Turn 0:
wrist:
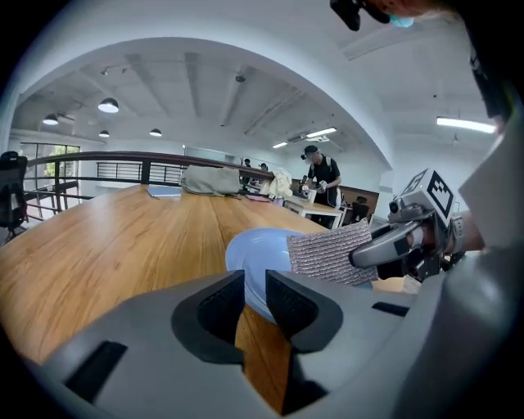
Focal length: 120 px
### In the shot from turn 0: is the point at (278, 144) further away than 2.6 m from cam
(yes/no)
Yes

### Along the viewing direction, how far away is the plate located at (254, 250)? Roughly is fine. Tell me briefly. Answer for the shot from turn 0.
Roughly 0.2 m.

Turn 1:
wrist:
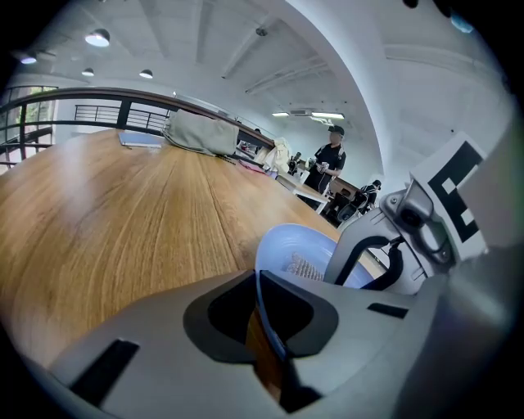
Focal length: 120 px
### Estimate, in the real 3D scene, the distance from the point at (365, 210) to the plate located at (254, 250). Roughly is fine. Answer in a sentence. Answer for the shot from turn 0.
That's roughly 3.6 m.

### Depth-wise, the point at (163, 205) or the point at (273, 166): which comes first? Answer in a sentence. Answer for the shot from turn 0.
The nearer one is the point at (163, 205).

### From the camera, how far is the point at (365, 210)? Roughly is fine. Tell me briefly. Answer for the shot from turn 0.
Maybe 2.6 m.

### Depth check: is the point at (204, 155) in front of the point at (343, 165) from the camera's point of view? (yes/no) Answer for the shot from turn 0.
No

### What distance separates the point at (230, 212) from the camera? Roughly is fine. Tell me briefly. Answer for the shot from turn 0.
Around 0.5 m.

